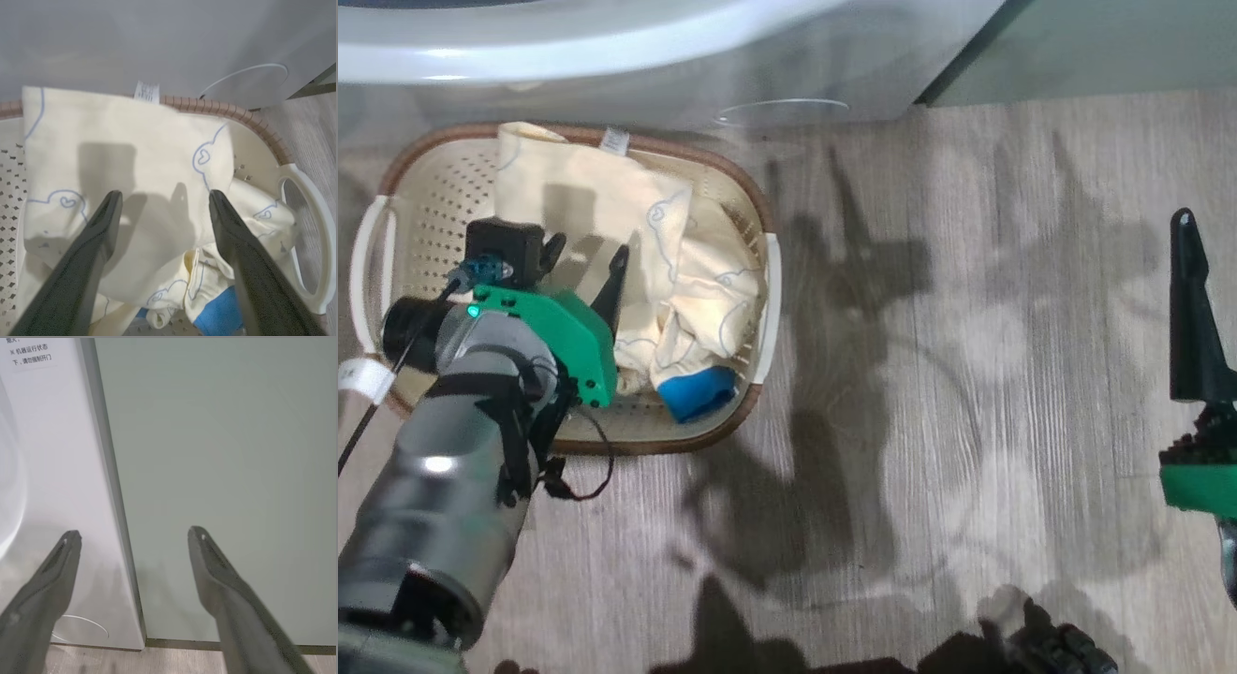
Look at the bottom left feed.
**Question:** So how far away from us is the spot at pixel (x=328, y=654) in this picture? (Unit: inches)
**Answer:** 19.9 inches.

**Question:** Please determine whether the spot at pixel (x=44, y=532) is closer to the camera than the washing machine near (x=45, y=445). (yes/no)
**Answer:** No

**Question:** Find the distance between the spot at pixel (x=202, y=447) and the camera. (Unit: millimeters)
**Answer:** About 212 millimeters from the camera.

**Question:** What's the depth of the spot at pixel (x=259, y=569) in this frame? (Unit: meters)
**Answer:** Around 0.308 meters.

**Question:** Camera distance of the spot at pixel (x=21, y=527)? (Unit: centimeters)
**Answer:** Depth: 27.4 centimeters.

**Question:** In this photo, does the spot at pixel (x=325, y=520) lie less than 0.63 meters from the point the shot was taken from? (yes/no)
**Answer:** Yes

